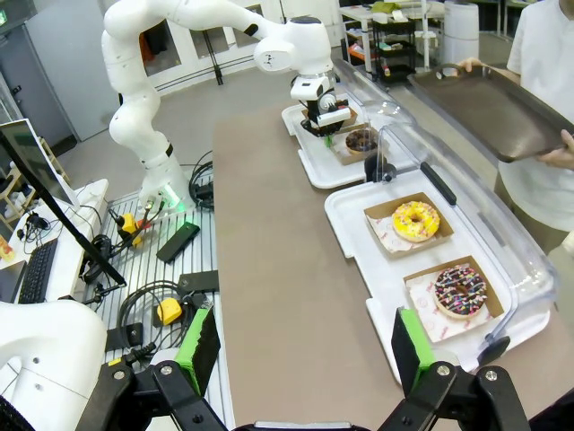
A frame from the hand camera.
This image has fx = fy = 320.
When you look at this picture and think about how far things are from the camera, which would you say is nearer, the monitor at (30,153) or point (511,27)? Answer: the monitor at (30,153)
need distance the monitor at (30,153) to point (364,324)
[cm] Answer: approximately 108.0 cm
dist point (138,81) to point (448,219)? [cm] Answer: approximately 86.7 cm
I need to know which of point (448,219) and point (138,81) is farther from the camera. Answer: point (138,81)
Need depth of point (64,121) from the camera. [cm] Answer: approximately 368.2 cm
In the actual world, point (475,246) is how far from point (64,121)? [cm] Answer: approximately 494.3 cm
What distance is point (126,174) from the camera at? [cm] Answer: approximately 282.4 cm
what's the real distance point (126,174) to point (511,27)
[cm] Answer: approximately 628.5 cm
